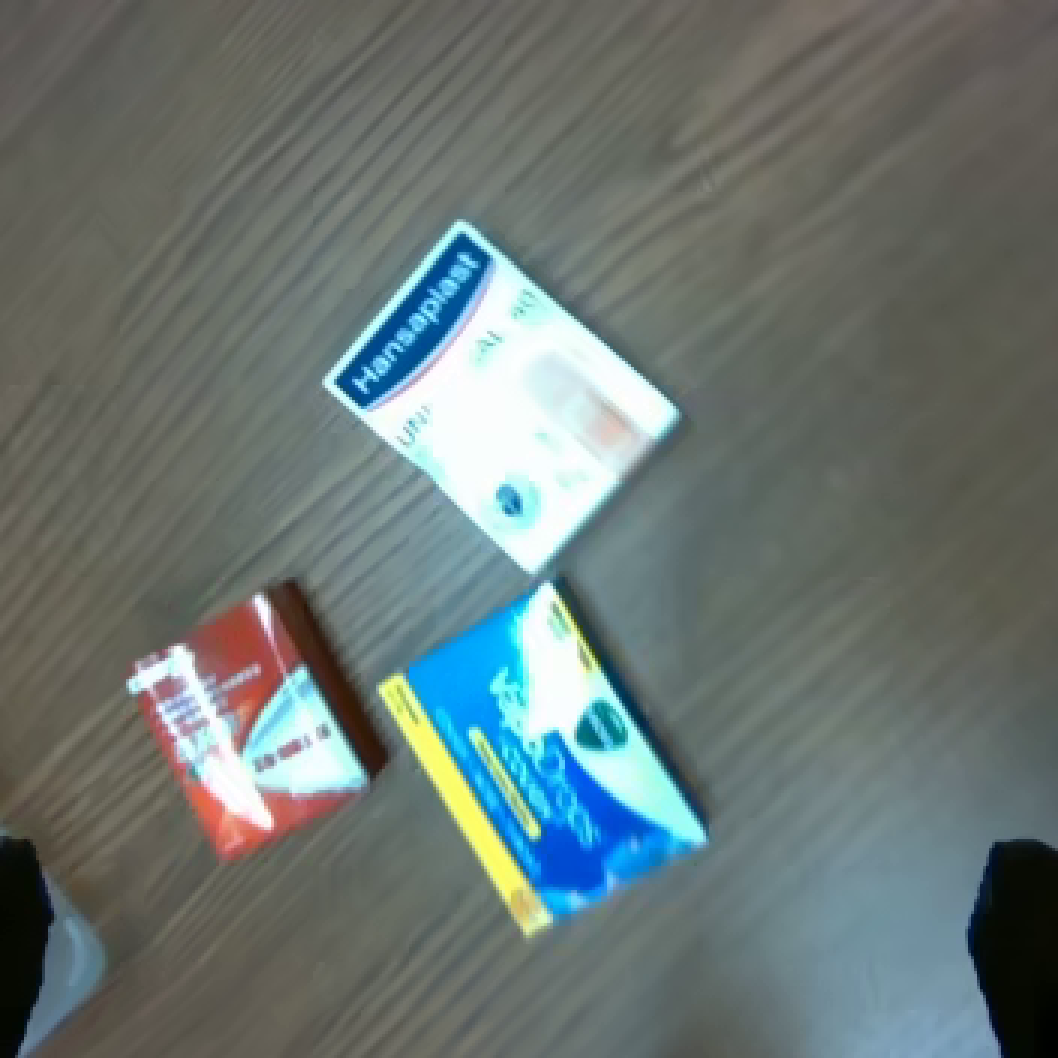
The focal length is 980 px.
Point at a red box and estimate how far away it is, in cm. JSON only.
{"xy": [247, 704], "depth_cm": 38.4}
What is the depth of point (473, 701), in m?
0.372
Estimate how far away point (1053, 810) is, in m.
0.366
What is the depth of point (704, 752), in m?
0.386
